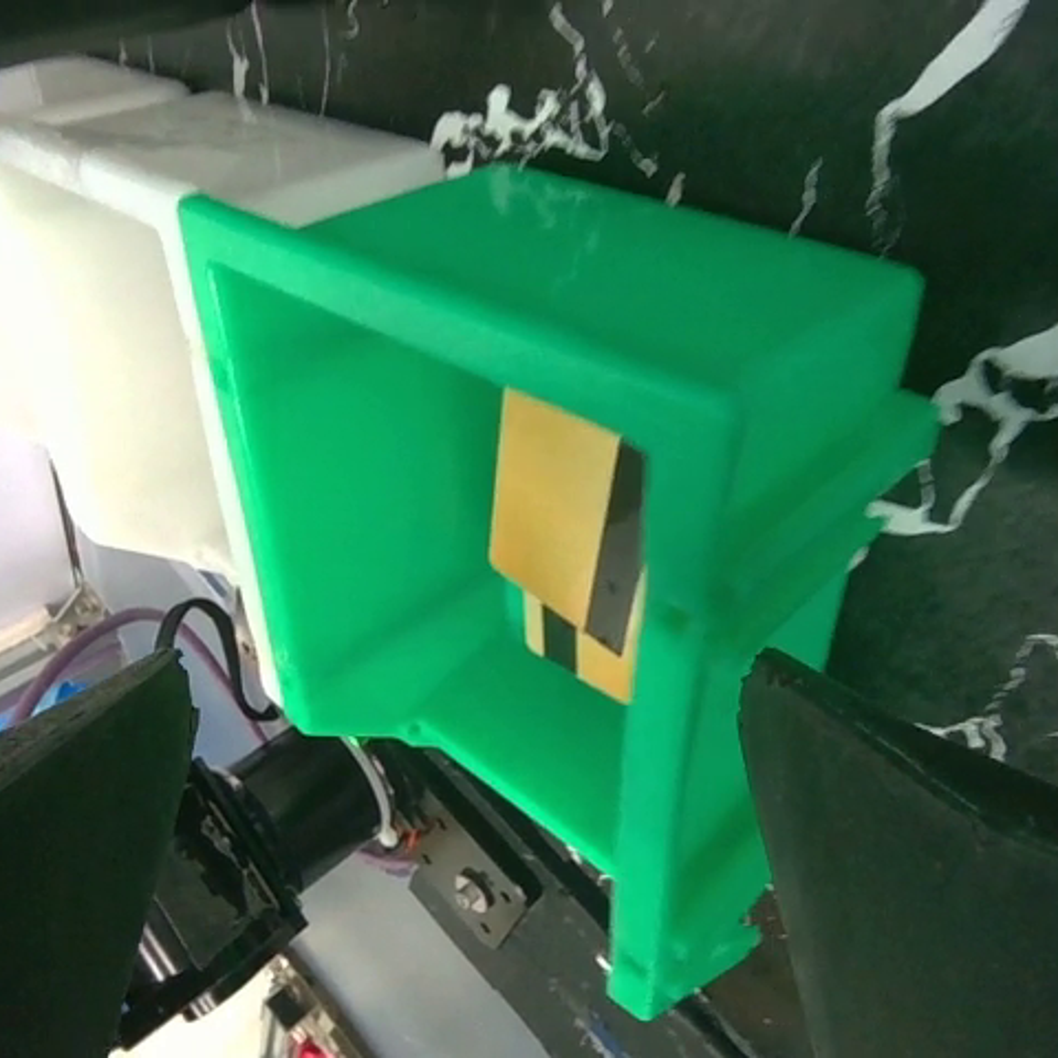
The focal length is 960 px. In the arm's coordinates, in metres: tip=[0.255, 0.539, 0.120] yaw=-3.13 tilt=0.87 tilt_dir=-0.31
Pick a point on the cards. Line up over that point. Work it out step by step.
Cards: at (567, 519)
Going straight down, the gripper lands at: (772, 441)
Gap right in the picture ≈ -0.041 m
Gap up in the picture ≈ -0.034 m
Picture right, in the arm's axes = (cos(yaw), sin(yaw)) = (cos(-3.13), sin(-3.13)) = (-1.000, -0.012)
Picture up, in the arm's axes = (-sin(yaw), cos(yaw)) = (0.012, -1.000)
Move = gap right * picture right + gap up * picture up = -0.041 * (-1.000, -0.012) + (-0.034) * (0.012, -1.000) = (0.041, 0.034) m
New position = tip + move = (0.255, 0.539) + (0.041, 0.034) = (0.296, 0.573) m
Distance to move = sqrt(0.041^2 + 0.034^2) = 0.053 m
Lined up before the move (within 0.02 m)? 0.053 >= 0.02, so no
